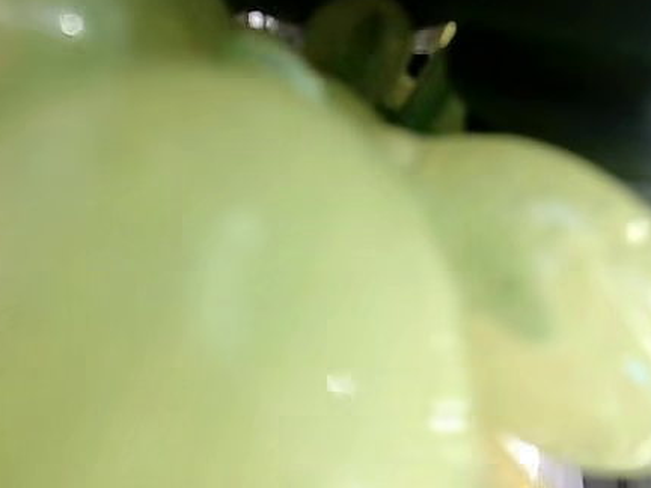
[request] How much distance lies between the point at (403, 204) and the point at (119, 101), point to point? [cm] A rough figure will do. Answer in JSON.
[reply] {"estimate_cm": 4}
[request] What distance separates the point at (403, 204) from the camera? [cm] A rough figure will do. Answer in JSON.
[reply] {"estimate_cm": 6}
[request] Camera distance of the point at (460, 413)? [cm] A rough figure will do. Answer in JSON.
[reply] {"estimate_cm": 6}
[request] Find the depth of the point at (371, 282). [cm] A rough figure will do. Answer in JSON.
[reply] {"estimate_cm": 8}
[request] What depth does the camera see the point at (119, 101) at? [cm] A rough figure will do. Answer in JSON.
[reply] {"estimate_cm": 6}
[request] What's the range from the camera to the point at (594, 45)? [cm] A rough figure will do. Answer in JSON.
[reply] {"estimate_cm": 5}
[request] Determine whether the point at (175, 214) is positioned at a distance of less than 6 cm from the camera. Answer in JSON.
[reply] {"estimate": false}
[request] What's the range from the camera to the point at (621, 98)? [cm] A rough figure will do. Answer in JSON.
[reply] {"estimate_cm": 5}
